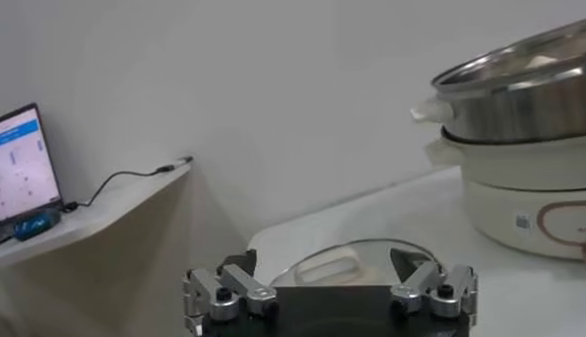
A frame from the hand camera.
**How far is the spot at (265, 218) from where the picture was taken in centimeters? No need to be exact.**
80

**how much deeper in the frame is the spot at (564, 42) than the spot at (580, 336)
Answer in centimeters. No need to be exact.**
20

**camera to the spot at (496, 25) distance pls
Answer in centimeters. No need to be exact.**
63

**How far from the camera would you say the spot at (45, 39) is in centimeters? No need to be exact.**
74

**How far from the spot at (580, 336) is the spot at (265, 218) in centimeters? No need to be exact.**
61

